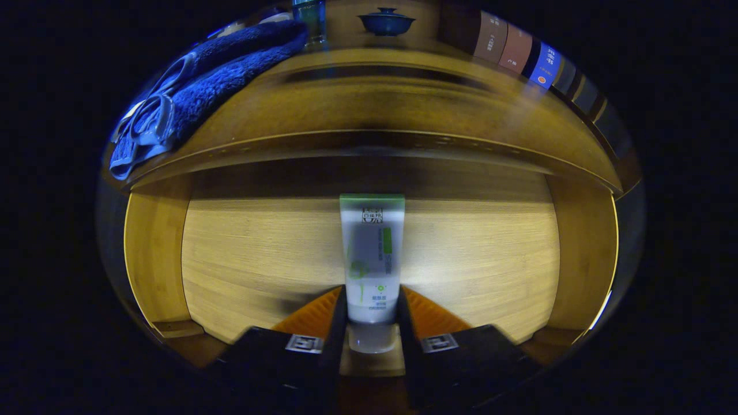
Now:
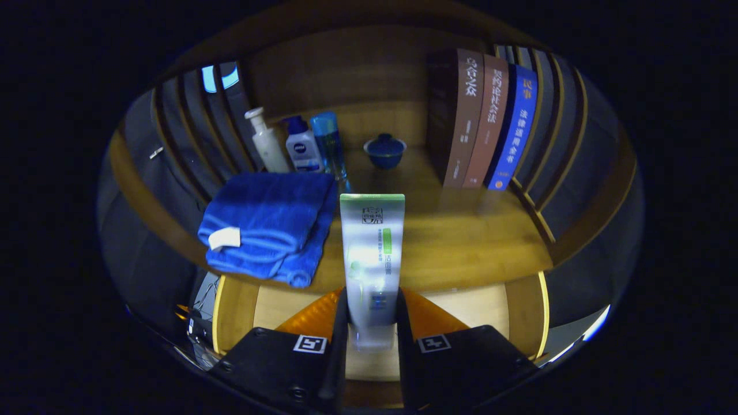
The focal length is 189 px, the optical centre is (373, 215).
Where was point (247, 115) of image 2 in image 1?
out of view
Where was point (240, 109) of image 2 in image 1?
out of view
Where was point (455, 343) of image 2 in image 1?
on the gripper
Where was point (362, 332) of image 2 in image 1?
moved
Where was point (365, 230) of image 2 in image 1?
moved
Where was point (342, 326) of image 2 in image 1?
on the gripper
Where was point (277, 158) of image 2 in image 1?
out of view
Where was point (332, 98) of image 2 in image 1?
out of view
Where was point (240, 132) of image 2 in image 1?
out of view
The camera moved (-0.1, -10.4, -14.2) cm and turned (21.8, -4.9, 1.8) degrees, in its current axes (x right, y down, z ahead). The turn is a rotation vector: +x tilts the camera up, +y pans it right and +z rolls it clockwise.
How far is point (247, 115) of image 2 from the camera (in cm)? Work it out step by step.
In image 1: out of view, so can't triangulate
Depth ~ 21.6 cm
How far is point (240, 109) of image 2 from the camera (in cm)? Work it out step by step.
In image 1: out of view, so can't triangulate
Depth ~ 25.6 cm
